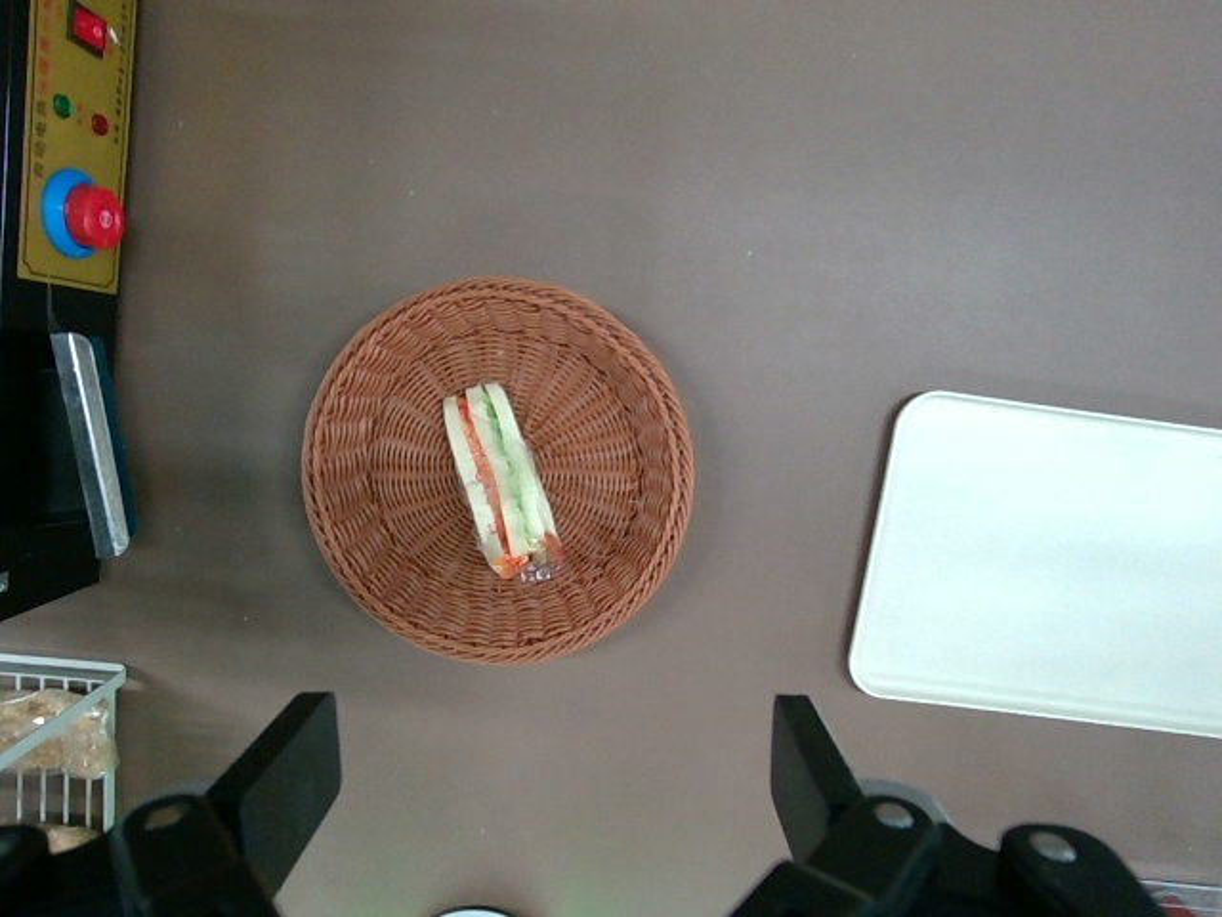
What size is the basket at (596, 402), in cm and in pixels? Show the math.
Physical span ≈ 29.1 cm
Opposite edges: (304, 471), (692, 471)
Apparent span = 692 - 304 = 388 px
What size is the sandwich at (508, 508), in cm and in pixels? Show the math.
Physical span ≈ 15.2 cm
Opposite edges: (474, 386), (529, 581)
Apparent span = sqrt((529 - 474)^2 + (581 - 386)^2) = 203 px
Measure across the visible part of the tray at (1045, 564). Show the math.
Physical span ≈ 26.4 cm
Opposite edges: (1033, 713), (1069, 411)
Apparent span = sqrt((1069 - 1033)^2 + (713 - 411)^2) = 304 px
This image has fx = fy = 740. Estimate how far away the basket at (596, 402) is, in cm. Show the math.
Depth = focal length * physical span / apparent span = 740 * 29.1 / 388 = 55.5 cm
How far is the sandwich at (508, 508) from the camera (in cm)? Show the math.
Depth = focal length * physical span / apparent span = 740 * 15.2 / 203 = 55.4 cm
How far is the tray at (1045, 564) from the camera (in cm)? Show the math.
Depth = focal length * physical span / apparent span = 740 * 26.4 / 304 = 64.3 cm
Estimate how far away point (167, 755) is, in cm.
64.1
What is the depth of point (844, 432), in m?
0.604
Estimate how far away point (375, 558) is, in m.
0.590
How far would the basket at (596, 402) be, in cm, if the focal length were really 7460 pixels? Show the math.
Depth = focal length * physical span / apparent span = 7460 * 29.1 / 388 = 559.5 cm
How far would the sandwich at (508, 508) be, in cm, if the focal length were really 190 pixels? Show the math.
Depth = focal length * physical span / apparent span = 190 * 15.2 / 203 = 14.2 cm
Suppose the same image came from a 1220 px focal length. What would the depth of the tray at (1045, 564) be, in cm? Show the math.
Depth = focal length * physical span / apparent span = 1220 * 26.4 / 304 = 105.9 cm
